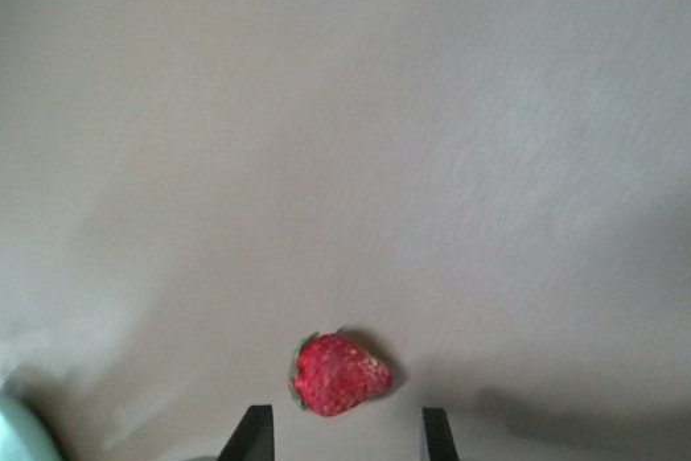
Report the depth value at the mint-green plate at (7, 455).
0.380 metres
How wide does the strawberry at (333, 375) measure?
0.032 metres
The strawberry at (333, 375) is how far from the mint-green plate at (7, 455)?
0.344 metres
